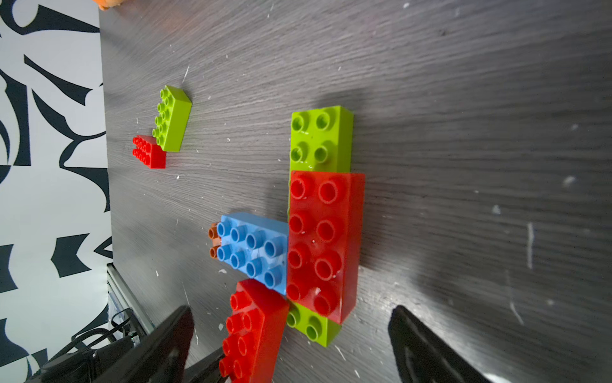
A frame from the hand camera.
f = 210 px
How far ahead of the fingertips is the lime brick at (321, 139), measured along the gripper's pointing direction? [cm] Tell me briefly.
It's 4.9 centimetres.

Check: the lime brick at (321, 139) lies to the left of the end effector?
No

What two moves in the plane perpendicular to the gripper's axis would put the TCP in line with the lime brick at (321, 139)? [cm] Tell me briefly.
Go 1.3 centimetres to the right and 6.1 centimetres up.

